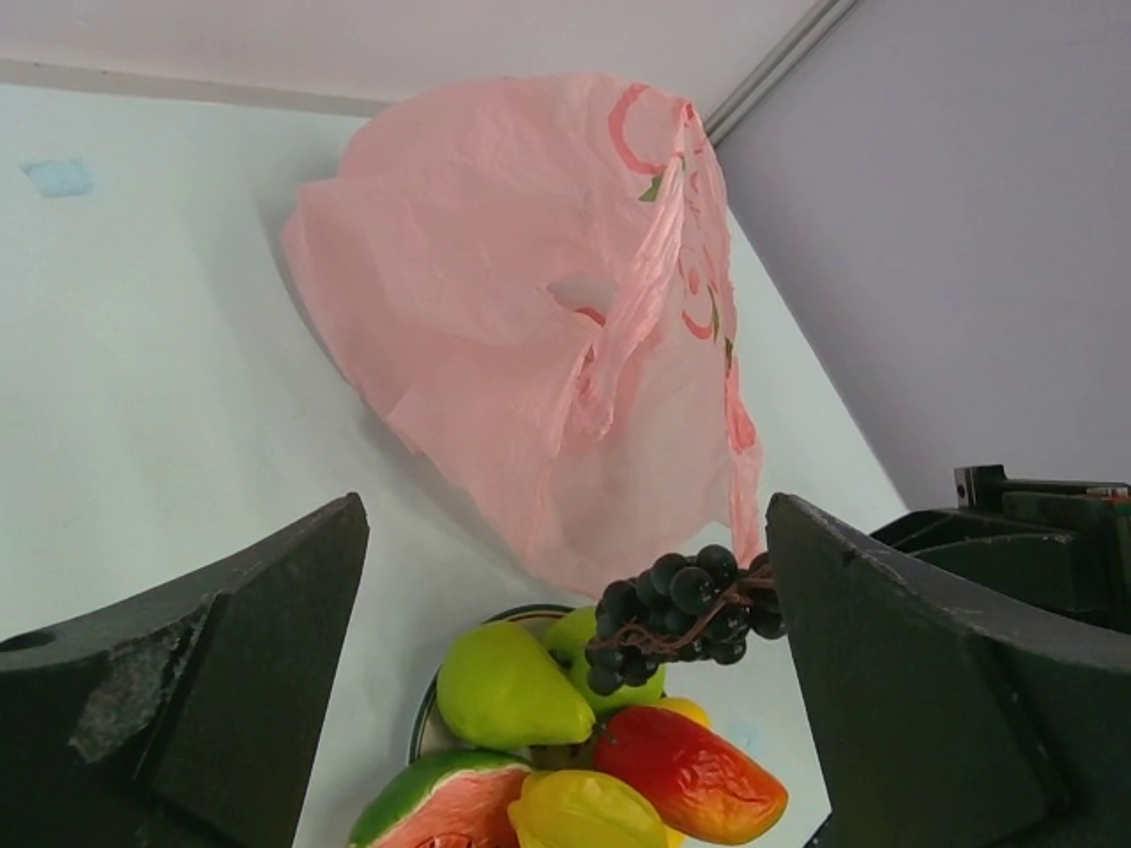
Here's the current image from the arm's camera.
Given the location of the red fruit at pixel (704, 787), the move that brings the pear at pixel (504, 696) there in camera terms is 4.3 inches right, 2.0 inches down and 0.2 inches forward.
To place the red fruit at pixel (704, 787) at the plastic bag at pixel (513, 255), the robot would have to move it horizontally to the left in the image.
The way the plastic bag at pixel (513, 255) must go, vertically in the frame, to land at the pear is down.
